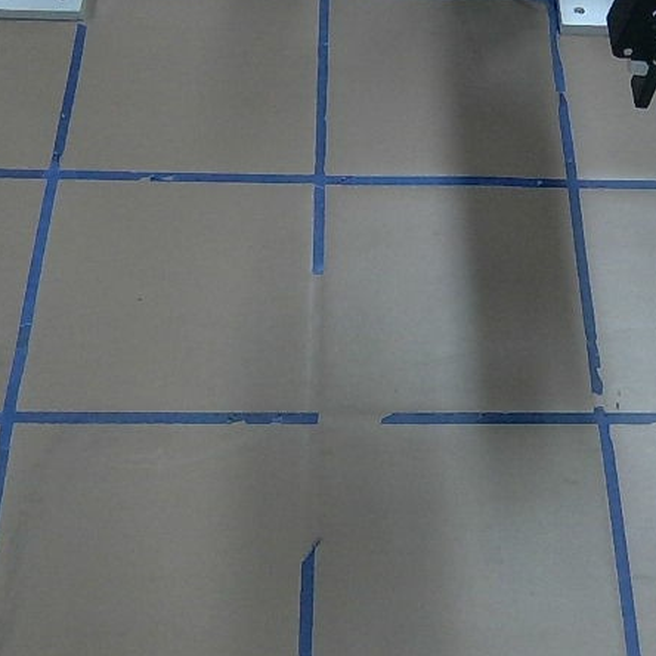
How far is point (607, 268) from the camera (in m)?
0.940
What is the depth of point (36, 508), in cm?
80.2
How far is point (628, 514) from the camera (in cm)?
82.5
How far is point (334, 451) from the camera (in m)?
0.838
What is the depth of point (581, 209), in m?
0.973
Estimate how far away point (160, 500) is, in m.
0.810
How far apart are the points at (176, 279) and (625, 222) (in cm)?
41.5
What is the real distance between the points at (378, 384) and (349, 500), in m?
0.101
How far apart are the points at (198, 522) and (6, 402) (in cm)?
19.2
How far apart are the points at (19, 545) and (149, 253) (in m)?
0.271
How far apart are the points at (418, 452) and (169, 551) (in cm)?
21.0
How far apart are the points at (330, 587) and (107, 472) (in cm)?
20.3
